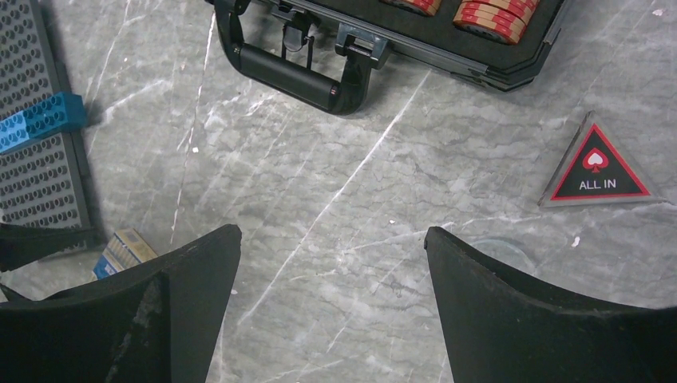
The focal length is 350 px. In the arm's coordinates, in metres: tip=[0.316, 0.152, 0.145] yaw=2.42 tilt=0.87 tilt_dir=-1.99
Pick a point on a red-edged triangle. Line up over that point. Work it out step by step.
Red-edged triangle: pixel (595, 167)
Where the gripper would land: (395, 204)
Error right in the picture ~ 0.134 m
Error up in the picture ~ 0.028 m
Picture right, in the arm's axes = (cos(yaw), sin(yaw)) = (cos(2.42), sin(2.42)) = (-0.751, 0.661)
Picture up, in the arm's axes = (-sin(yaw), cos(yaw)) = (-0.661, -0.751)
Move = error right * picture right + error up * picture up = 0.134 * (-0.751, 0.661) + 0.028 * (-0.661, -0.751) = (-0.119, 0.068) m
Goal = tip + move = (0.316, 0.152) + (-0.119, 0.068) = (0.197, 0.220) m
Length of the move = sqrt((-0.119)**2 + 0.068**2) = 0.137 m
Lined up already (within 0.02 m)? 0.137 >= 0.02, so no
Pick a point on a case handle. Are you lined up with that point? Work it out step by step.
Case handle: pixel (291, 76)
Where the gripper would land: (395, 204)
Error right in the picture ~ -0.076 m
Error up in the picture ~ 0.101 m
Picture right, in the arm's axes = (cos(yaw), sin(yaw)) = (cos(2.42), sin(2.42)) = (-0.751, 0.661)
Picture up, in the arm's axes = (-sin(yaw), cos(yaw)) = (-0.661, -0.751)
Move = error right * picture right + error up * picture up = -0.076 * (-0.751, 0.661) + 0.101 * (-0.661, -0.751) = (-0.010, -0.126) m
Goal = tip + move = (0.316, 0.152) + (-0.010, -0.126) = (0.306, 0.026) m
Length of the move = sqrt((-0.010)**2 + (-0.126)**2) = 0.126 m
Lined up (within 0.02 m)? 0.126 >= 0.02, so no
